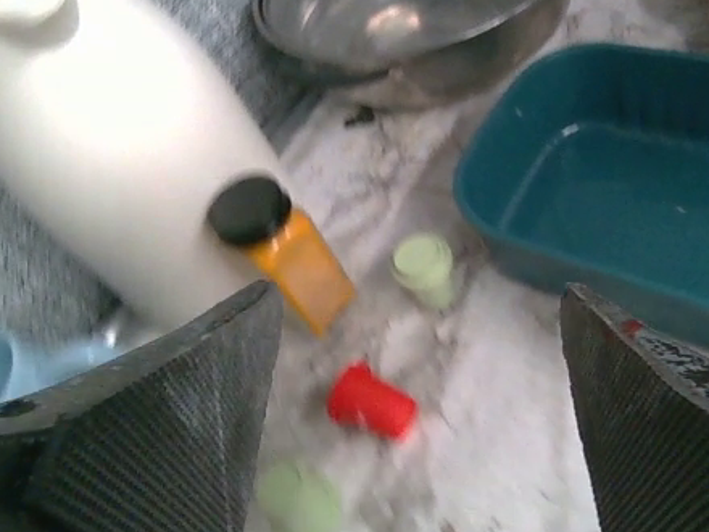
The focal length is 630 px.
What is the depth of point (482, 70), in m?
0.462
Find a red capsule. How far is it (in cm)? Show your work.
Position in the image: (371, 402)
Edge pixels: (335, 379), (408, 435)
Size in the image = sqrt((408 - 335)**2 + (435 - 379)**2) = 92 px
Physical size ~ 4.9 cm
Distance = focal length * physical size / size in the image = 630 * 4.9 / 92 = 33.6 cm
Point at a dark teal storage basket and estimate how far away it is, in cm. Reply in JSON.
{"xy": [700, 210], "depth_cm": 37.1}
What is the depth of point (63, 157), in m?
0.307
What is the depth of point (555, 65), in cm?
40.2
